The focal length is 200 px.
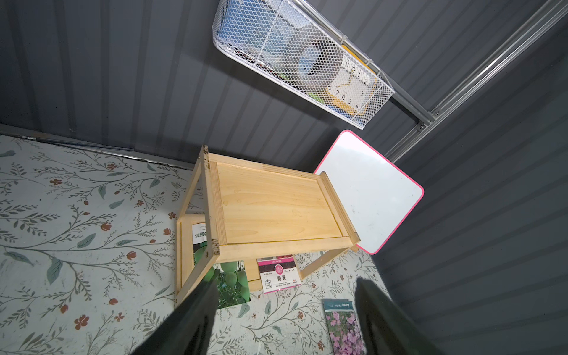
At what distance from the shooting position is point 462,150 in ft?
2.170

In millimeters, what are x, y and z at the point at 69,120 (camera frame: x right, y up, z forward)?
(-477, 119, 444)

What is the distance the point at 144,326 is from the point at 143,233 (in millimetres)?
160

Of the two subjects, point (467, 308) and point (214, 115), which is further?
point (467, 308)

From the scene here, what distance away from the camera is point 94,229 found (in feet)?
1.234

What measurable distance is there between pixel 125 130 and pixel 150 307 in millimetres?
388

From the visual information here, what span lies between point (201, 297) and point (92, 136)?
60.8 centimetres

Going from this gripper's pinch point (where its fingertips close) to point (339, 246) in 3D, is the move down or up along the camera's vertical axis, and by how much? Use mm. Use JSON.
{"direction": "down", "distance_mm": 77}

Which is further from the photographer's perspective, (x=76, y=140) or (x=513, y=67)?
(x=513, y=67)

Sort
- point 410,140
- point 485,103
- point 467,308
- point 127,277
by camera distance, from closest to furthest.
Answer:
1. point 127,277
2. point 467,308
3. point 485,103
4. point 410,140

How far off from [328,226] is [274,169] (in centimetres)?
15.9

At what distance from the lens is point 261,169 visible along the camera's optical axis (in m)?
0.404

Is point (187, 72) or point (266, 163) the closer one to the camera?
point (187, 72)

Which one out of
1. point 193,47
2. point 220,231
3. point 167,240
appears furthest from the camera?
point 167,240

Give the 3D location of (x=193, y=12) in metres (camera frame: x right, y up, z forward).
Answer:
(-0.166, 0.283, 0.366)

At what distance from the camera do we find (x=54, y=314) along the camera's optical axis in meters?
0.292

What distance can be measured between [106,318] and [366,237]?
2.243ft

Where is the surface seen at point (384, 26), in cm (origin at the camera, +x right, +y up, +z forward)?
(23.5, 32.7, 46.3)

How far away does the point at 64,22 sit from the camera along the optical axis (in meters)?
0.333

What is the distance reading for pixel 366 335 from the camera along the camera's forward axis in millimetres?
85

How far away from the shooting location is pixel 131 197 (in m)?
0.445

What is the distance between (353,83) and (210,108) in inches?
13.96

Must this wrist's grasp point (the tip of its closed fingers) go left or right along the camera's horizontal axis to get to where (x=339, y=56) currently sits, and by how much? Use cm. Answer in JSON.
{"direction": "right", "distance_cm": 10.1}

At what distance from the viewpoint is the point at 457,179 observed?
2.165 feet

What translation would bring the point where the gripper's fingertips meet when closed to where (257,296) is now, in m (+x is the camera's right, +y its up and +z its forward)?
(-0.061, -0.209, 0.368)

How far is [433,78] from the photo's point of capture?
2.033 feet

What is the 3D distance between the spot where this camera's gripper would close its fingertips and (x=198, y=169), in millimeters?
296
